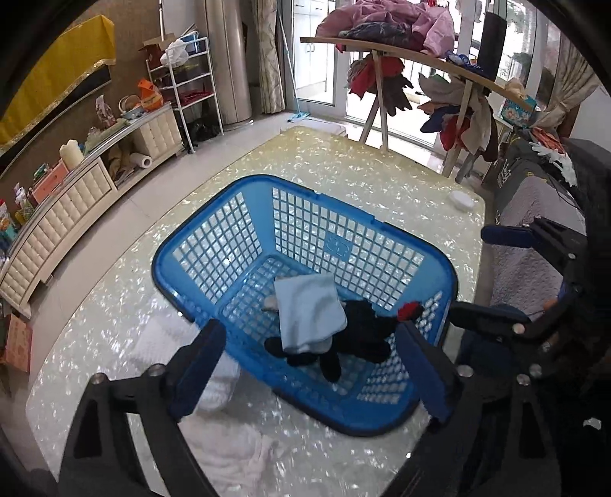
Okay, the surface at (x=260, y=208) versus the surface at (x=133, y=212): which one's closer to the camera? The nearer one is the surface at (x=260, y=208).
Okay, the surface at (x=360, y=111) versus the surface at (x=157, y=193): which one's closer to the camera? The nearer one is the surface at (x=157, y=193).
Okay, the surface at (x=463, y=320) versus the surface at (x=310, y=88): which one's closer to the camera? The nearer one is the surface at (x=463, y=320).
How far is the surface at (x=323, y=143) from me, looking through this camera? Looks like 22in.
How far do you reckon the surface at (x=360, y=111) is from the surface at (x=323, y=143)? 59in or so.
